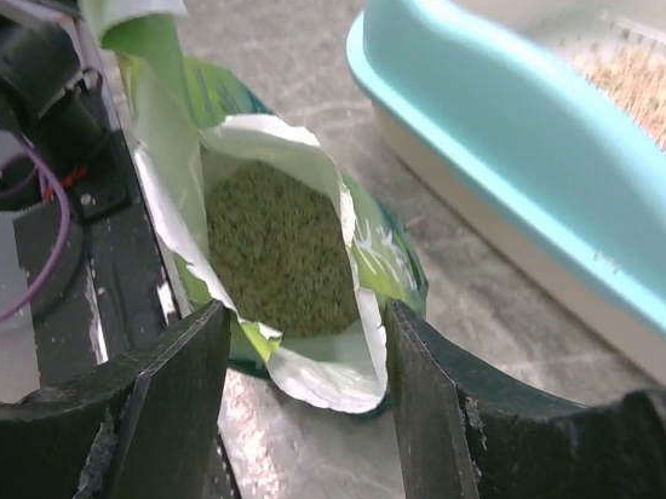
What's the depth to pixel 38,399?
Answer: The depth is 3 inches.
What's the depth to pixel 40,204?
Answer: The depth is 18 inches.
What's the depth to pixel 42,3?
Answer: The depth is 8 inches.
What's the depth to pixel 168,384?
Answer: The depth is 4 inches.
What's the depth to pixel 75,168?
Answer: The depth is 18 inches.
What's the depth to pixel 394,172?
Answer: The depth is 17 inches.
